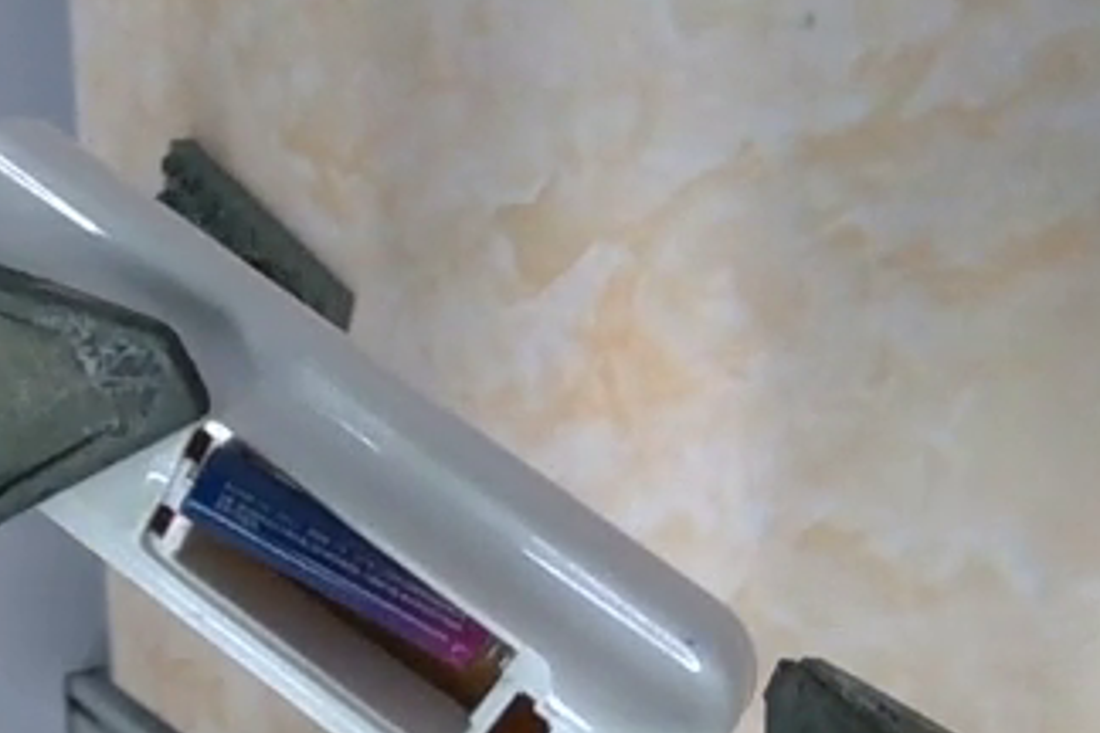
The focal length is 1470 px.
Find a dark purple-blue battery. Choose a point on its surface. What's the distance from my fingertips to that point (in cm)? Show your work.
Where the fingertips would meet: at (321, 681), depth ≈ 14.9 cm
Dark purple-blue battery: at (246, 503), depth ≈ 19.2 cm
Ahead = object depth - fingertip depth = 19.2 - 14.9 = 4.3 cm
Right of the fingertips ≈ -1.1 cm
Down from the fingertips ≈ -1.7 cm
Straight-line distance = sqrt(ahead^2 + right^2 + down^2) = sqrt(4.3^2 + (-1.1)^2 + (-1.7)^2) = 4.8 cm
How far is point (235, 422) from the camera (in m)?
0.190
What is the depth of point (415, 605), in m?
0.189
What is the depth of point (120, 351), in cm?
18.5
